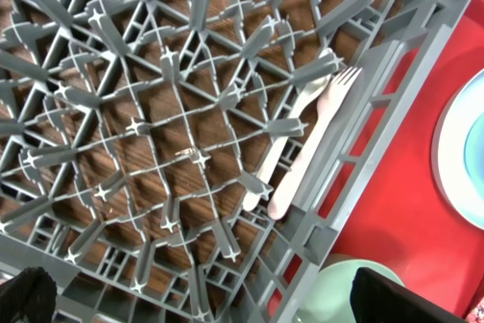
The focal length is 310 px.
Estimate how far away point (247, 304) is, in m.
0.294
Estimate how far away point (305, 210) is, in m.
0.267
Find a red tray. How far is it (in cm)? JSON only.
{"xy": [406, 231], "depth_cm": 33.5}
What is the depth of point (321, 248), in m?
0.232
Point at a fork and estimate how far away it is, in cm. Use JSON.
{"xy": [331, 99], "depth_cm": 28.1}
